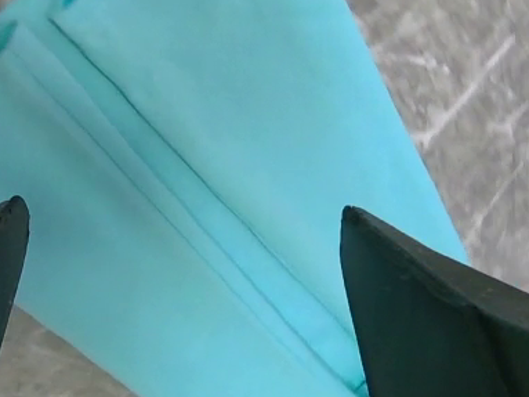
The cloth at [180, 100] has a depth from the camera of 27 centimetres.
